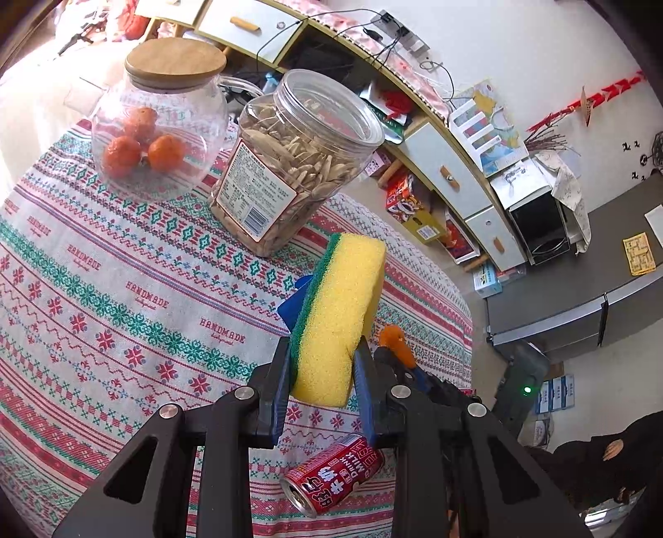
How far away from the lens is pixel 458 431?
2.50 inches

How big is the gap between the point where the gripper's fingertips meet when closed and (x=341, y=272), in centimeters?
3.9

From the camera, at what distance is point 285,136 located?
0.496ft

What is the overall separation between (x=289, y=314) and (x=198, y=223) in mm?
124

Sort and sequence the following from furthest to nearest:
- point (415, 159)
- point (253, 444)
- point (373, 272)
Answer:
point (415, 159) > point (373, 272) > point (253, 444)

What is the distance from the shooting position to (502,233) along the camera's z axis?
1.051 metres

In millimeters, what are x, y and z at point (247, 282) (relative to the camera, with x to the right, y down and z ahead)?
(-72, 2, 233)

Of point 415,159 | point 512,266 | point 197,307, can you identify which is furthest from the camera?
point 512,266

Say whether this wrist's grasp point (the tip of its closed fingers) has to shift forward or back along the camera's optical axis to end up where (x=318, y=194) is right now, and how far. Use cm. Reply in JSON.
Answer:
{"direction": "forward", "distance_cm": 4.4}

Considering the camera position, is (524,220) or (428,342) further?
(524,220)

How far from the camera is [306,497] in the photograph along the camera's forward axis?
14.8 cm

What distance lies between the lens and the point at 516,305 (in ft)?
4.131

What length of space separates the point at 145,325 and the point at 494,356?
1862mm

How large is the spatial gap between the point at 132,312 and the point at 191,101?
0.175m

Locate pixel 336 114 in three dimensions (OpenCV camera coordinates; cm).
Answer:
(0.9, -11.7, 15.3)

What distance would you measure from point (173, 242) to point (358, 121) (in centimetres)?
18.7

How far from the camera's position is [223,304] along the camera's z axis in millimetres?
212

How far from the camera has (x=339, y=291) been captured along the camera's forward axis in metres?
0.127

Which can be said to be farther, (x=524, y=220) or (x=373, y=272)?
(x=524, y=220)

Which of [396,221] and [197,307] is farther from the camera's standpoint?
[396,221]

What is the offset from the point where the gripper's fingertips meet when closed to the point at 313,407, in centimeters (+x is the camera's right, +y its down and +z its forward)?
(-1.0, 9.1, 9.9)

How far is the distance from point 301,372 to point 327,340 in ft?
0.062

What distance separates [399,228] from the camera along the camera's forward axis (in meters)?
1.072

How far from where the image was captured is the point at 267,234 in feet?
0.721

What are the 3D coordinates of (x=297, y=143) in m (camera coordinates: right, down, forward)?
(-0.018, -0.091, 0.154)

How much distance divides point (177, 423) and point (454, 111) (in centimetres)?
117.9

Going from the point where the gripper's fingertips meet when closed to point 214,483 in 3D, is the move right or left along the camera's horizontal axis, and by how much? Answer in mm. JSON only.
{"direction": "left", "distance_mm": 26}
